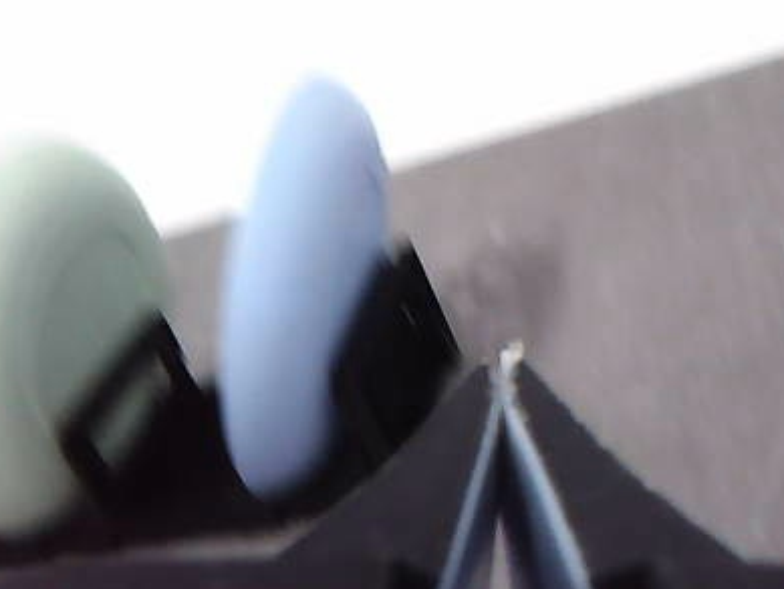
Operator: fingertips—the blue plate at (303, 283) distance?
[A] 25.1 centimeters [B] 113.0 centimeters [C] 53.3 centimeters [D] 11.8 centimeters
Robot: [A] 25.1 centimeters
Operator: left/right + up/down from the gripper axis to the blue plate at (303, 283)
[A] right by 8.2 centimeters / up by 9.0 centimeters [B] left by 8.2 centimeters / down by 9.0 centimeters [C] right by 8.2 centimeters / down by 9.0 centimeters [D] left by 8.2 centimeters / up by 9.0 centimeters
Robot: [B] left by 8.2 centimeters / down by 9.0 centimeters
